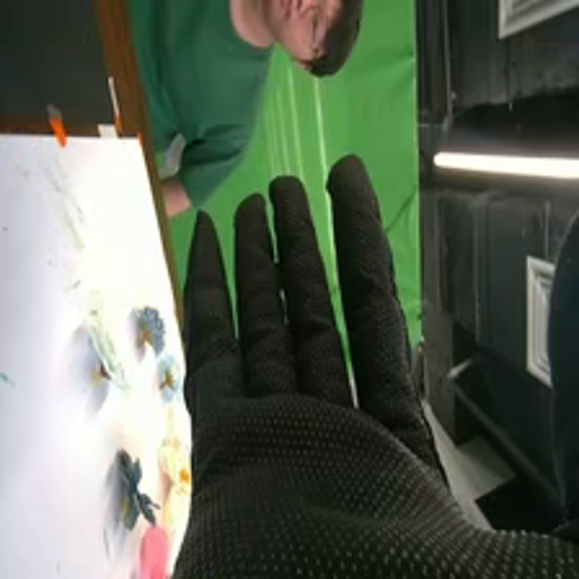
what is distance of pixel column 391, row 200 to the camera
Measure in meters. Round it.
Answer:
1.25 meters
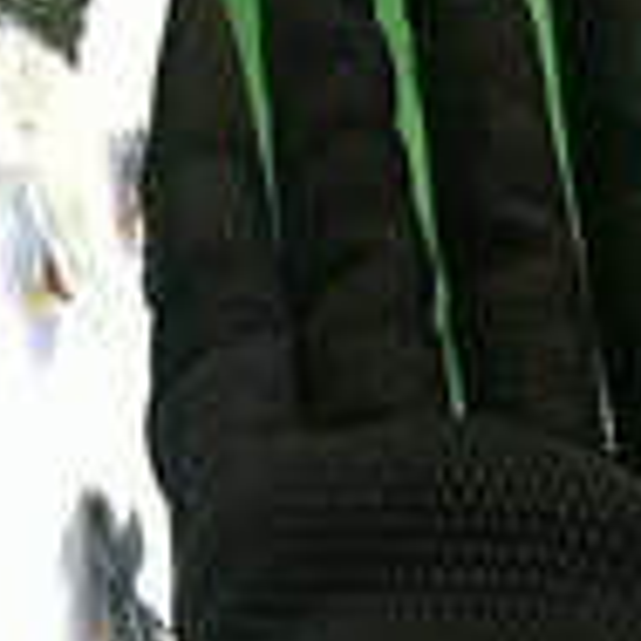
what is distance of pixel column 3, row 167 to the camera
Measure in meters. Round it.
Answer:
0.24 meters
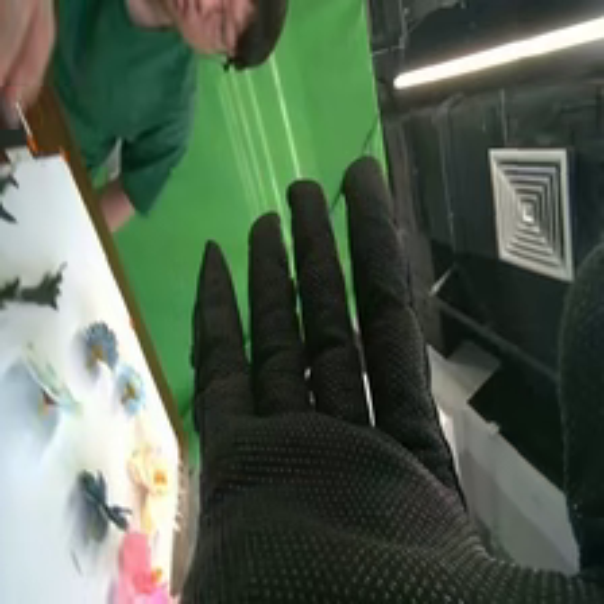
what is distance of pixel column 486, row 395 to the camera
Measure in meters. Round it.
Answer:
2.11 meters
